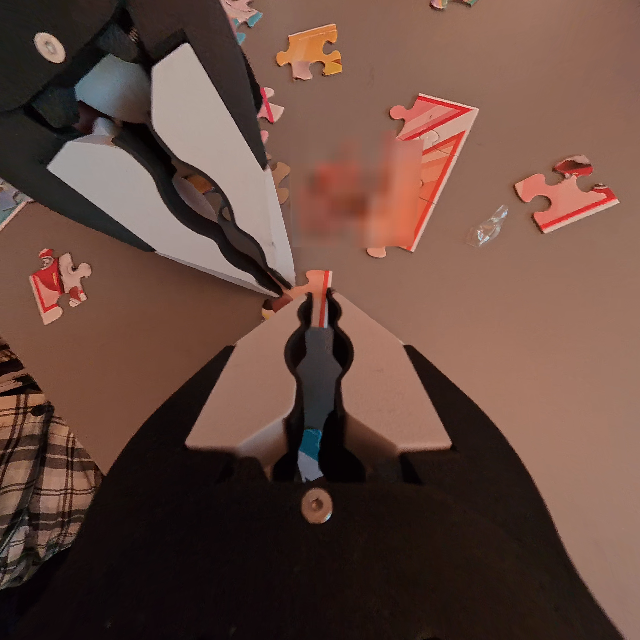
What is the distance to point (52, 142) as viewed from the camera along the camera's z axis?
88mm

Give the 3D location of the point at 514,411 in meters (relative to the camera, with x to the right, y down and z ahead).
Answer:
(0.097, 0.046, 0.135)

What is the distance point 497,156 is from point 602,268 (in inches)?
3.26

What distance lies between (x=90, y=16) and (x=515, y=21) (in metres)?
0.233

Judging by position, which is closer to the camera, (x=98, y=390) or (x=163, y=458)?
(x=163, y=458)

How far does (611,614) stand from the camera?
117mm

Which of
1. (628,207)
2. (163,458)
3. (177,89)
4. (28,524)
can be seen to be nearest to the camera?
(163,458)

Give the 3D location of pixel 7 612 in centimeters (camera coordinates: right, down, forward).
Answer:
(-38.5, 36.0, 33.1)

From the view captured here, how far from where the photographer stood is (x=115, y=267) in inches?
7.04

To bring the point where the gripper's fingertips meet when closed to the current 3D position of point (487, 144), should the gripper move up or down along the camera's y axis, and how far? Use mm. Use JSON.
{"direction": "up", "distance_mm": 89}

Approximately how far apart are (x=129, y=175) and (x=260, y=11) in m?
0.202

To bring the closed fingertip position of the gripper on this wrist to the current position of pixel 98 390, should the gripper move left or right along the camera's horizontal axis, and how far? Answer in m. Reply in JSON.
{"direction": "left", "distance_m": 0.137}

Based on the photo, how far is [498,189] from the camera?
15.3 centimetres

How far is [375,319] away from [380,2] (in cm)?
22.0

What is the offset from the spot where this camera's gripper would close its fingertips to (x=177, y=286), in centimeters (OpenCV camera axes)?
(-9.1, -0.6, 1.8)

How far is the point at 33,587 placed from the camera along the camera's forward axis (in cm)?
34.1

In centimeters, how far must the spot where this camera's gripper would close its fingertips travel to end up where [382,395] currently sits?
8.6

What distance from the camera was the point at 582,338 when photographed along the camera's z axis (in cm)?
13.6

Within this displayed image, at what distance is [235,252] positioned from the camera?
0.138m

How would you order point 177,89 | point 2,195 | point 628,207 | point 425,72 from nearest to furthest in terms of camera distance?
point 177,89 < point 628,207 < point 425,72 < point 2,195

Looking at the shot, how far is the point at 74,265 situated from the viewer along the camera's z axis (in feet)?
0.601

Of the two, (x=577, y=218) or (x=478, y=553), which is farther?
(x=577, y=218)

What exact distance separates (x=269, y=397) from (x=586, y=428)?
156 mm

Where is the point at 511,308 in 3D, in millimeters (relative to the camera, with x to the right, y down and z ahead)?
(101, -6, 142)

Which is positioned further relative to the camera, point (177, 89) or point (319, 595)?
point (177, 89)

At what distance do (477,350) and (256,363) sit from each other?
0.117 metres

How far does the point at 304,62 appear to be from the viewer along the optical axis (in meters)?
0.184
